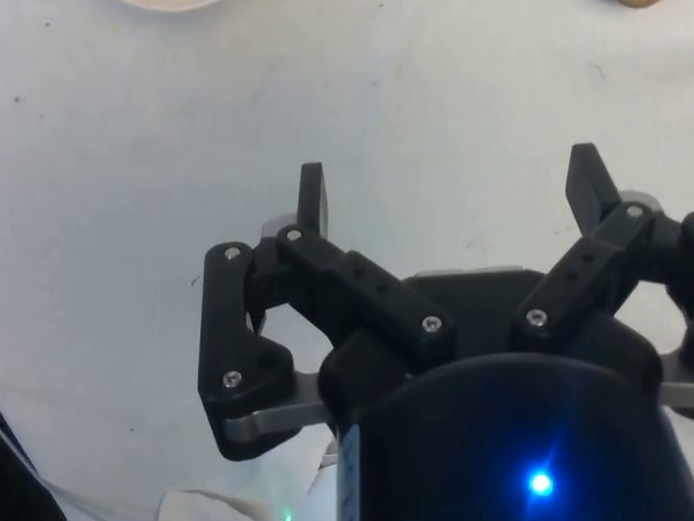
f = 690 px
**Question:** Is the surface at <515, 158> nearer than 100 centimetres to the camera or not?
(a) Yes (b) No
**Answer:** a

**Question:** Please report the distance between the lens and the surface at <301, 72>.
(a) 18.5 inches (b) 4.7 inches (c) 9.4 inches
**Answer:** a

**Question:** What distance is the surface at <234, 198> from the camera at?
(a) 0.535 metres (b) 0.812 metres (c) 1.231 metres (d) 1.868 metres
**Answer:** a

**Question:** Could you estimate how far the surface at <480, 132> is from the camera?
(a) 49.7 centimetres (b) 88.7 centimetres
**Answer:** a

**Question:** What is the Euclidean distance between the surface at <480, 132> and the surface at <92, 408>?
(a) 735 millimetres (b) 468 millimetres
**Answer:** b

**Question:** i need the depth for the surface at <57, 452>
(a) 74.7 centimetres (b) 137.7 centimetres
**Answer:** a

